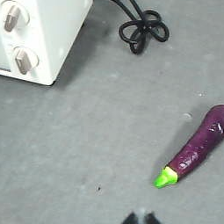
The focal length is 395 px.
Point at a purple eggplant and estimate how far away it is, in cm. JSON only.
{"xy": [198, 145], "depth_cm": 54.7}
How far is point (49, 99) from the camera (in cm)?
61.8
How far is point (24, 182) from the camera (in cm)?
53.7
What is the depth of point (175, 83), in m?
0.66
